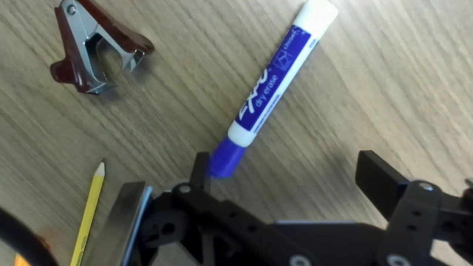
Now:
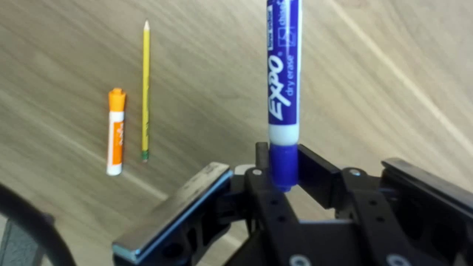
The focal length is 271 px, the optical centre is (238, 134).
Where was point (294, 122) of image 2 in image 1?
moved
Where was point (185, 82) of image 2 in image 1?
hidden
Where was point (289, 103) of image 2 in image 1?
moved
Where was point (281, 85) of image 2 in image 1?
moved
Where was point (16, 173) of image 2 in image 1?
out of view
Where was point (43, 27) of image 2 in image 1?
out of view
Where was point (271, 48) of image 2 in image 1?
moved
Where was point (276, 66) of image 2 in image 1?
moved
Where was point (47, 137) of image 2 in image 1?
out of view
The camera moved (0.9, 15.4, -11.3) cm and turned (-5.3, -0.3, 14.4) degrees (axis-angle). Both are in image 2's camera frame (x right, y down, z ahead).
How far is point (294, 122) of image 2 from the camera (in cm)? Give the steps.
In image 1: it moved, so can't triangulate
Depth by eye ≈ 15.2 cm
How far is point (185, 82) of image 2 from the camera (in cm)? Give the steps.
In image 1: hidden, so can't triangulate
Depth by eye ≈ 33.7 cm
